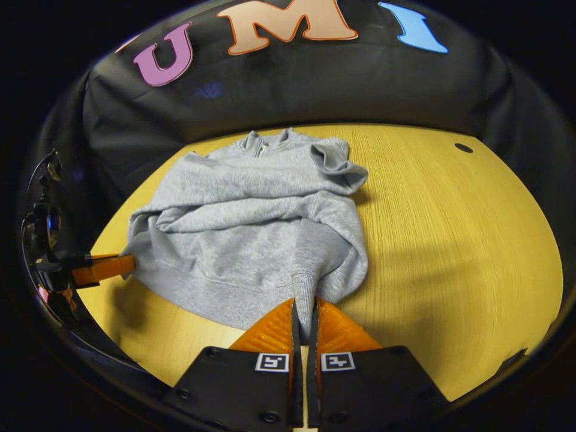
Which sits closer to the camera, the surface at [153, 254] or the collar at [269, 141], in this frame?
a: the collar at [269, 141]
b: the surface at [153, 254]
b
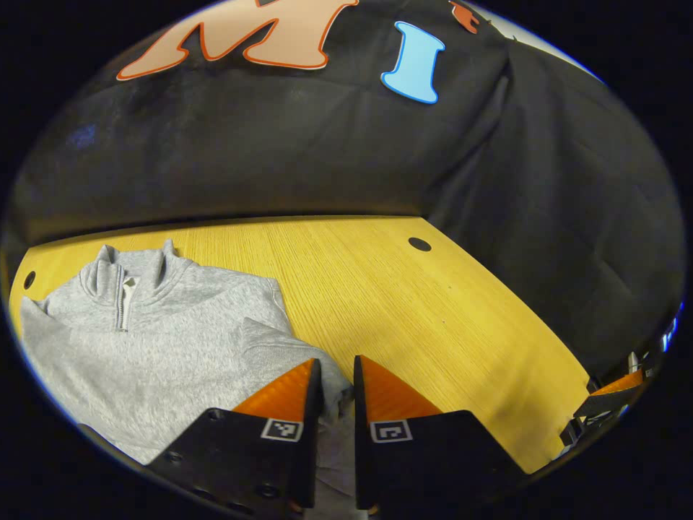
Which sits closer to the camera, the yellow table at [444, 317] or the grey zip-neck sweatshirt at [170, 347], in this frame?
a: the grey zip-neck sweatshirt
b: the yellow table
a
